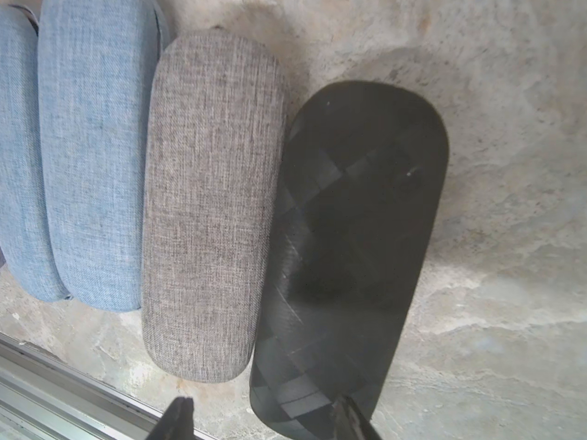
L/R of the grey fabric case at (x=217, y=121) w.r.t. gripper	left
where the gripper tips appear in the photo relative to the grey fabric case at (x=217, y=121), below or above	below
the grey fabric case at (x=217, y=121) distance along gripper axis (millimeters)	67
